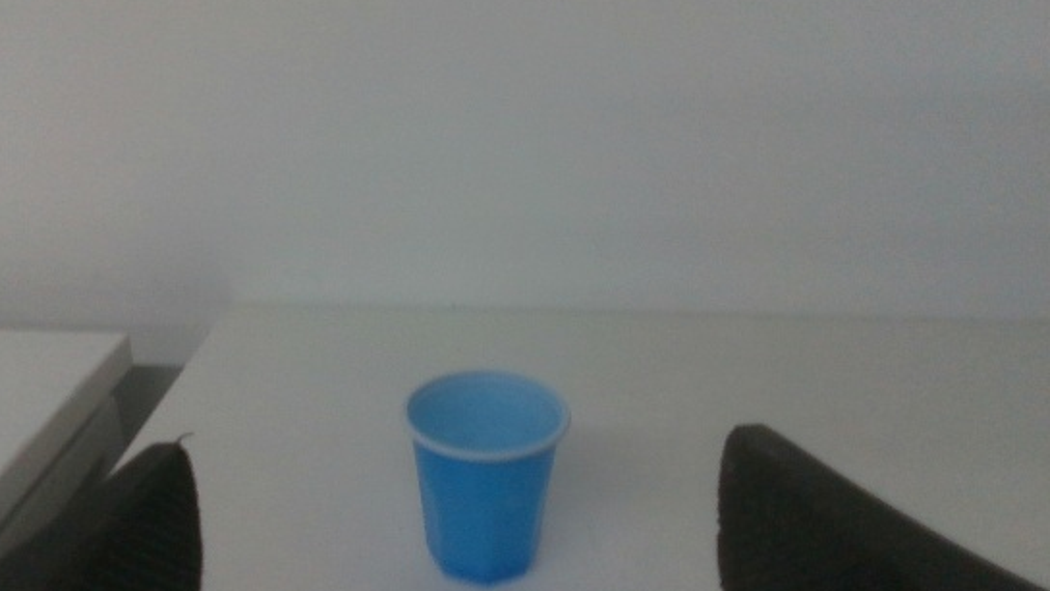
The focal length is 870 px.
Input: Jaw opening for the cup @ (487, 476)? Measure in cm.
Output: 5.7 cm
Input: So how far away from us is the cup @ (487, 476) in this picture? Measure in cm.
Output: 35.2 cm
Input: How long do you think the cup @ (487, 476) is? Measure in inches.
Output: 3.7 in
